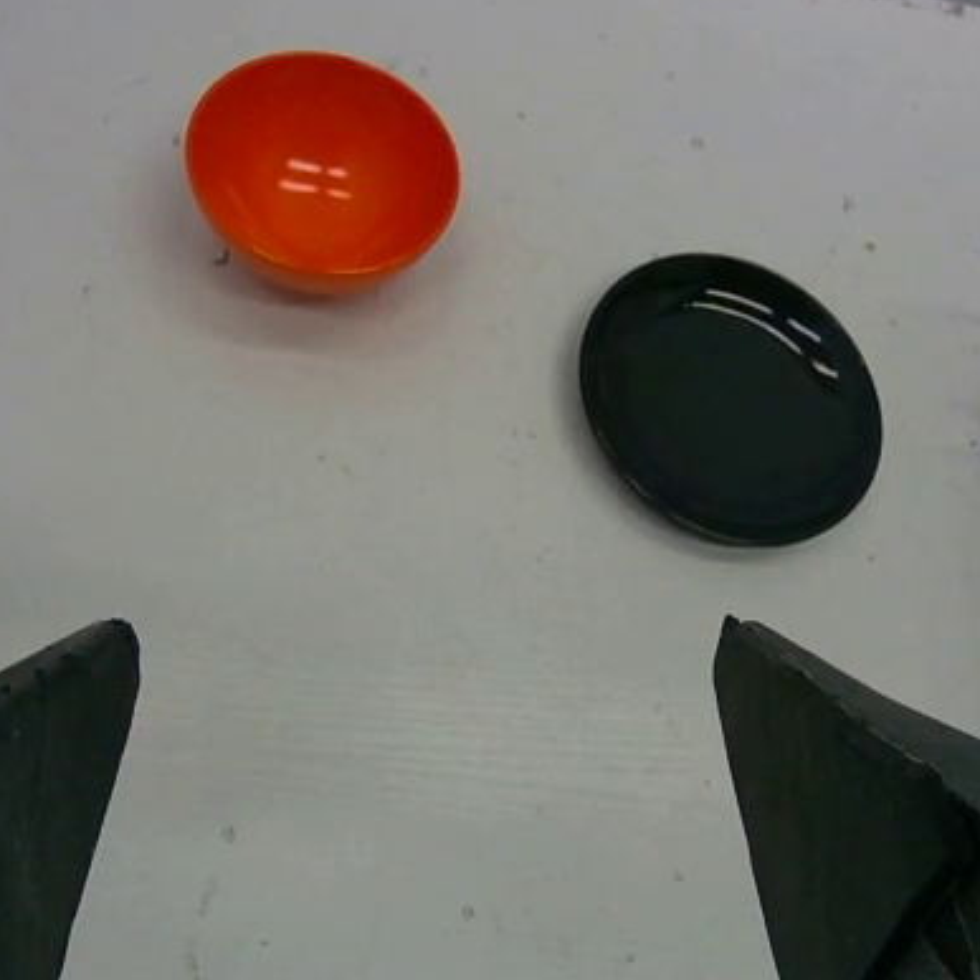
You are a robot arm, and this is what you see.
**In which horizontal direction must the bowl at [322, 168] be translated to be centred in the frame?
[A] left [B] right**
[B]

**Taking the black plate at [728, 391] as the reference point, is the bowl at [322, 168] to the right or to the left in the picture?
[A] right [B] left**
[B]

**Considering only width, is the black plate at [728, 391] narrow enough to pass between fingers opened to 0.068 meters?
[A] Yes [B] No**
[B]

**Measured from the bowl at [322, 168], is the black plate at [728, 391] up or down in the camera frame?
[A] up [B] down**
[B]

